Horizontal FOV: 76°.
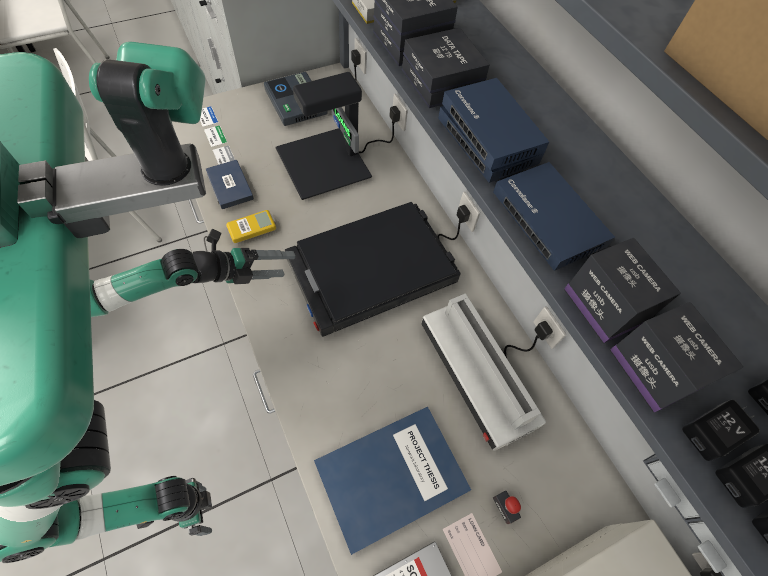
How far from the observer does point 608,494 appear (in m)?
1.13

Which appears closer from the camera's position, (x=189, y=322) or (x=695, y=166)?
(x=695, y=166)

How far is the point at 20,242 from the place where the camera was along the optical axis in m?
0.47

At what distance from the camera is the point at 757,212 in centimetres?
68.3

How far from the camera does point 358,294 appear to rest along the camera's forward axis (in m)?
1.27

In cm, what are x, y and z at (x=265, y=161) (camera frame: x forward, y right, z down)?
(157.0, -38.1, -40.7)

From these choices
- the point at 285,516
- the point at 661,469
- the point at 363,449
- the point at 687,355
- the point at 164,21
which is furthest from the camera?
the point at 164,21

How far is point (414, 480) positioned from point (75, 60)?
3.31m

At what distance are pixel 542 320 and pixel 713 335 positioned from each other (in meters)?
0.64

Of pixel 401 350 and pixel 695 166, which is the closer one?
pixel 695 166

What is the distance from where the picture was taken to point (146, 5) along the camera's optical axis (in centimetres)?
332.8

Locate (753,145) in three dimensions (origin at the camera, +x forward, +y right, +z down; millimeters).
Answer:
(374, 283, -109)

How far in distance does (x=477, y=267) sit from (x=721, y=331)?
77.9cm

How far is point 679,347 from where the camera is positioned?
553mm

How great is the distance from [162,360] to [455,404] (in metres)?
1.44

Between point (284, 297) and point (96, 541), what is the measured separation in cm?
124.6

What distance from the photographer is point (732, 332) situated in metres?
0.67

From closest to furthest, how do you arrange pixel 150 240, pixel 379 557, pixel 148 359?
pixel 379 557, pixel 148 359, pixel 150 240

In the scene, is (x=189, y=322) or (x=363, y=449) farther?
(x=189, y=322)

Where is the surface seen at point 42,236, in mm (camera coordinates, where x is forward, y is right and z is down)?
(475, -332, -50)

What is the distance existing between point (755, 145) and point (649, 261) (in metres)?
0.25

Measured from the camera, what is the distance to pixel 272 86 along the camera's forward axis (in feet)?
5.54

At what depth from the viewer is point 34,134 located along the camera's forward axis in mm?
538
